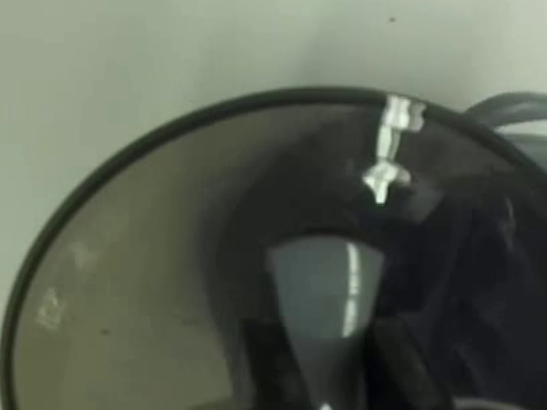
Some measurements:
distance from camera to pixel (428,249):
19cm
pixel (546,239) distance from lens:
19cm
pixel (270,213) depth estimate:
18cm
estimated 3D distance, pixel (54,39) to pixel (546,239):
15cm
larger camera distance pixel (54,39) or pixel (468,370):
pixel (54,39)
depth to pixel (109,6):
28cm
